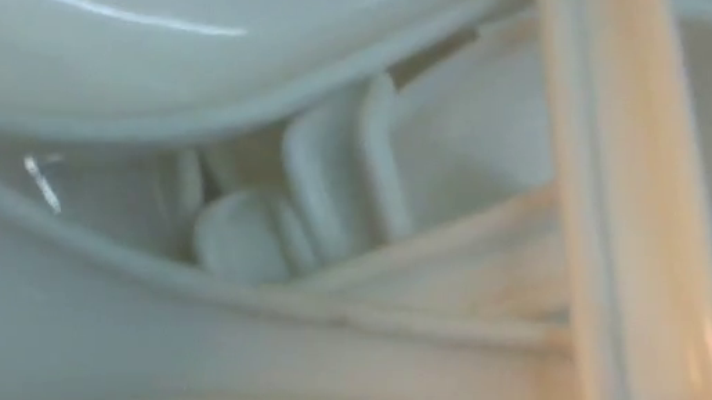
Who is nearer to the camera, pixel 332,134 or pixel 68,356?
pixel 68,356
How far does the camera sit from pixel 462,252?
6.6 in
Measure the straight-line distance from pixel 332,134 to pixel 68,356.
2.0 in
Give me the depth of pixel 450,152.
7.2 in
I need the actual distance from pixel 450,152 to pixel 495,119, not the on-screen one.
0.3 in
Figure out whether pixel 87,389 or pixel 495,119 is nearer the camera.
pixel 87,389
